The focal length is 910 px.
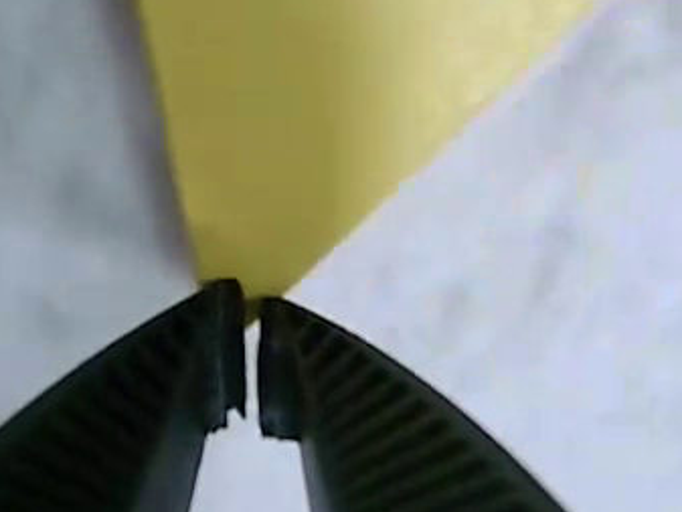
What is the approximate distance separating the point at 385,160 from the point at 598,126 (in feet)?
0.08

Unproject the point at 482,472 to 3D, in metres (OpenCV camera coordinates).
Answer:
(0.014, 0.022, 0.096)

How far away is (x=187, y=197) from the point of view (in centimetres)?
11.5

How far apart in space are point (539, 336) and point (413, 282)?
0.065ft

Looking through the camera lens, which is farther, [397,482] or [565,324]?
[565,324]

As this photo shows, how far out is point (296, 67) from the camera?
0.10m

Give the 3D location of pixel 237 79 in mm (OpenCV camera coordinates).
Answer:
(-12, -21, 105)

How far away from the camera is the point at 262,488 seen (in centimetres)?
14.6

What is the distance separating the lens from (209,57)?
0.339 feet

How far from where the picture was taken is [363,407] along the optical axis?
10.5 cm

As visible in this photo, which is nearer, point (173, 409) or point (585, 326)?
point (173, 409)

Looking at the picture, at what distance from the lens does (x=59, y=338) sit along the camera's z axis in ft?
0.42

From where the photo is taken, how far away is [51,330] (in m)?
0.13

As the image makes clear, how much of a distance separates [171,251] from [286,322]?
18mm

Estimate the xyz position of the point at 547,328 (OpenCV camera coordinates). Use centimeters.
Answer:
(2.8, 1.0, 12.8)

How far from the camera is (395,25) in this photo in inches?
4.02

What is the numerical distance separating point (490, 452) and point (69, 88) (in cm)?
6.2

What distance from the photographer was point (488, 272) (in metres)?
0.12

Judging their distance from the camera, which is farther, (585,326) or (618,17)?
(585,326)

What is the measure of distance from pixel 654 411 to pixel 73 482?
0.08 meters

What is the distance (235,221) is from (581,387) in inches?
2.18
